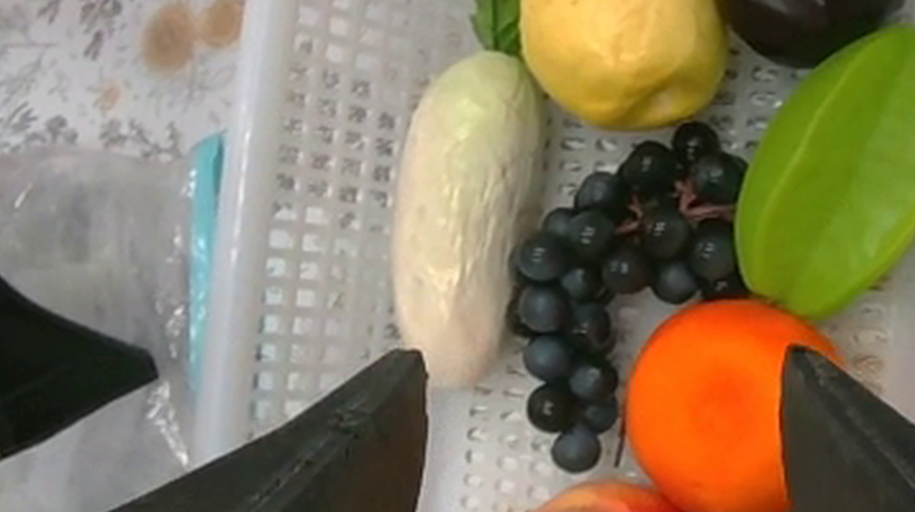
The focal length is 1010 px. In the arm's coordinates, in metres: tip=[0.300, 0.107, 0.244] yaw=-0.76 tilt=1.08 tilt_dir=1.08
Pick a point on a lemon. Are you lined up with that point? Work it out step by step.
Lemon: at (624, 39)
Spot straight below the gripper: (900, 384)
Offset right in the image ≈ -0.070 m
Offset up in the image ≈ 0.111 m
Image right, in the arm's axes = (cos(yaw), sin(yaw)) = (cos(-0.76), sin(-0.76)) = (0.725, -0.689)
Image up, in the arm's axes = (-sin(yaw), cos(yaw)) = (0.689, 0.725)
Move = offset right × image right + offset up × image up = -0.070 × (0.725, -0.689) + 0.111 × (0.689, 0.725) = (0.026, 0.129) m
Target = tip + move = (0.300, 0.107) + (0.026, 0.129) = (0.326, 0.236) m
Distance to move = √(0.026² + 0.129²) = 0.132 m
Lined up (within 0.02 m)? 0.132 ≥ 0.02, so no
